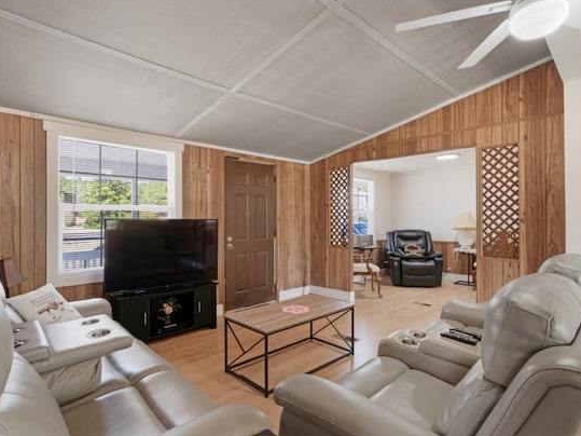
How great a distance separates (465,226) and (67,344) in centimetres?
647

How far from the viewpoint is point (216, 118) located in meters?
3.58

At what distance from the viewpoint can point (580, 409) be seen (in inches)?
30.6

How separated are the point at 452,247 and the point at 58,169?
7006 mm

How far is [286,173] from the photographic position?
205 inches

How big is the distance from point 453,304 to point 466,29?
2263 mm

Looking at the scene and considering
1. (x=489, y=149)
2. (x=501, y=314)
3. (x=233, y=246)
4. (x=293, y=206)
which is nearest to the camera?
(x=501, y=314)

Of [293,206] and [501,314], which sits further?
[293,206]

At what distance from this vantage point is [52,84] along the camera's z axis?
262cm

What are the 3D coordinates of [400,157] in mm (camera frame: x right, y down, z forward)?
(1531, -847, 4591)

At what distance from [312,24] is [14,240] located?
313 cm

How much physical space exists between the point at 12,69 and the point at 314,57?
2311 mm

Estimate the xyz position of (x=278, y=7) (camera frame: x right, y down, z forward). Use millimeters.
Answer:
(-82, -1435, 2250)

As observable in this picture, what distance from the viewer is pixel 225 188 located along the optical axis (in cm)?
445

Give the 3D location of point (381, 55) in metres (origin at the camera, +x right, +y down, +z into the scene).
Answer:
(0.81, -1.45, 2.96)

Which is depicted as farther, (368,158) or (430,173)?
(430,173)

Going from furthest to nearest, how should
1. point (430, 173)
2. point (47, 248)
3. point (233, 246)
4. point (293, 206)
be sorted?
point (430, 173)
point (293, 206)
point (233, 246)
point (47, 248)

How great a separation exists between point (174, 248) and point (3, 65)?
2060 millimetres

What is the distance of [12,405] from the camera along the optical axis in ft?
2.46

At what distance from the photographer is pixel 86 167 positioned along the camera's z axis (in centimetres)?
338

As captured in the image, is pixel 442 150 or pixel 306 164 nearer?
pixel 442 150

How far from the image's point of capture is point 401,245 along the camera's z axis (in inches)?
265

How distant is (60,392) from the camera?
1.40m
